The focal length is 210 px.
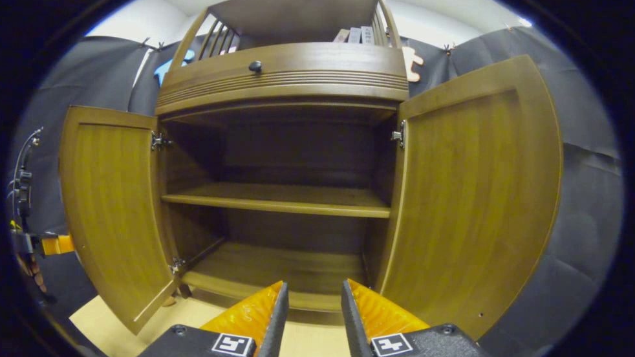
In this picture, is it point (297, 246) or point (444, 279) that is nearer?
point (444, 279)

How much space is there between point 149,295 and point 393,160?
66.1 centimetres

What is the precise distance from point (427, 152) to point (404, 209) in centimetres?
11.7

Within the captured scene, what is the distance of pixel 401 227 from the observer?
32.3 centimetres

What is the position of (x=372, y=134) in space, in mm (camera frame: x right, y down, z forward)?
(175, -163, 632)

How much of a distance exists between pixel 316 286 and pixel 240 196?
0.346 meters

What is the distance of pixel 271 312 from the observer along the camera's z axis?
92mm

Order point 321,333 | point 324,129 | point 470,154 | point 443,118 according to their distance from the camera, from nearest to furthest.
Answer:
point 470,154 < point 443,118 < point 321,333 < point 324,129

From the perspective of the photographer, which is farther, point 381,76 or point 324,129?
point 324,129

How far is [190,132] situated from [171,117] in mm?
119

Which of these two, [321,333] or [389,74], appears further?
[321,333]

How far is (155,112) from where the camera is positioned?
0.378 metres

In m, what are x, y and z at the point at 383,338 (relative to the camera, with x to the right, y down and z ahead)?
(0.028, 0.072, 0.057)

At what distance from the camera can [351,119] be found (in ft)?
1.713

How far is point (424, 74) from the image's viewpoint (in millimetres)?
942

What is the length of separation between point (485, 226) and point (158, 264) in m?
0.613

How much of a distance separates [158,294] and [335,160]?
679mm

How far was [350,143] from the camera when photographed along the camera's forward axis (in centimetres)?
64.1

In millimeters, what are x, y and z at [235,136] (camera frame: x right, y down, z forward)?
(-281, -172, 663)

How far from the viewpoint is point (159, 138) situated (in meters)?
0.381

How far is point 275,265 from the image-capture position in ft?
1.943

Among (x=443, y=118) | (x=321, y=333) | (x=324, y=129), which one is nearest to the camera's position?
(x=443, y=118)

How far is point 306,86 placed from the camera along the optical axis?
1.142 ft
